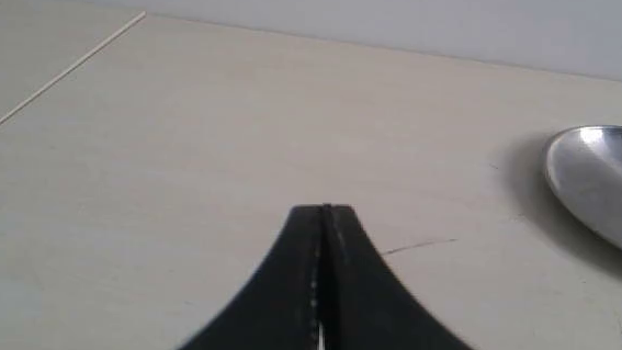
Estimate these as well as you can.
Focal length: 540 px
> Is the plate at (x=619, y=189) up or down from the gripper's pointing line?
Down.
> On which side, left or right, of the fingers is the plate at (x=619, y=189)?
Right.
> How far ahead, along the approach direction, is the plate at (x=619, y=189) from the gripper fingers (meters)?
0.310 m.
